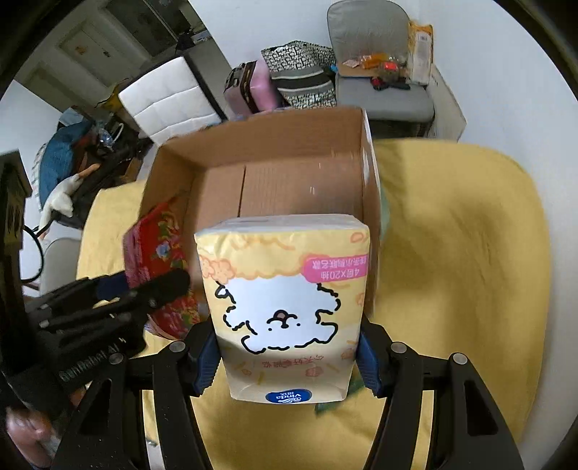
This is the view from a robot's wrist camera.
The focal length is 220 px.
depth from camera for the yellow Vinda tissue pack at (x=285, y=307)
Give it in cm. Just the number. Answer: 8.2
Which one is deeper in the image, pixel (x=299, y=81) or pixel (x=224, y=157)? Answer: pixel (x=299, y=81)
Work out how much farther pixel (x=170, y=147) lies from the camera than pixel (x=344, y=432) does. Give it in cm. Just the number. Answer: 8.6
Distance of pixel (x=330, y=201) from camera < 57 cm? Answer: yep
